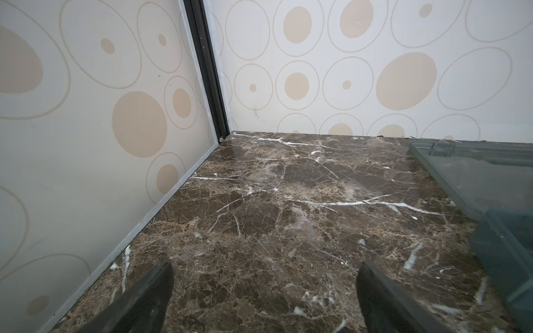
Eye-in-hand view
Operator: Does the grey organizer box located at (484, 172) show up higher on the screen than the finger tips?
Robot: Yes.
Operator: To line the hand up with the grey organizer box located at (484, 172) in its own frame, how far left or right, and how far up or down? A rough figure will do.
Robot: Right 35 centimeters, down 5 centimeters.
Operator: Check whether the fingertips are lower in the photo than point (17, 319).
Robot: No.
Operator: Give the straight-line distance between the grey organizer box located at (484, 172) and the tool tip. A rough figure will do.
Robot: 40 centimeters.
